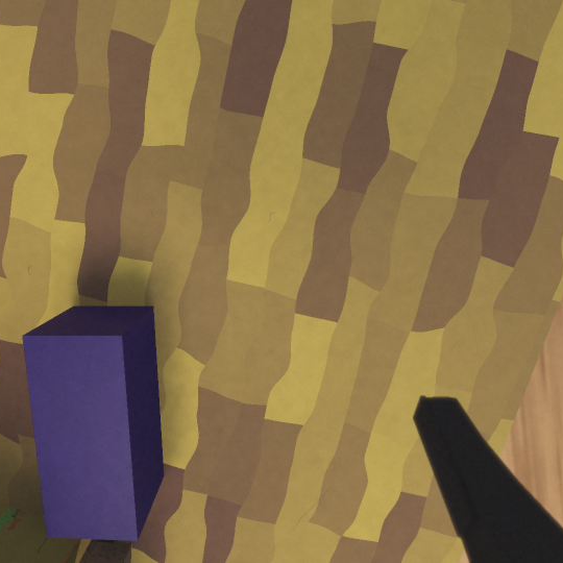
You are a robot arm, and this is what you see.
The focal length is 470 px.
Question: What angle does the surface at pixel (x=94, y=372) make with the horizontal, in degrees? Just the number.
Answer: 0

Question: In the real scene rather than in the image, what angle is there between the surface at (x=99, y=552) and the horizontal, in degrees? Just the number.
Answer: 90

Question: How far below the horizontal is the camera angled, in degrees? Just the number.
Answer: 78

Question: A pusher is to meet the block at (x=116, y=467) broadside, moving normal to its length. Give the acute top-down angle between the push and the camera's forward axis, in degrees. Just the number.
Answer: 90

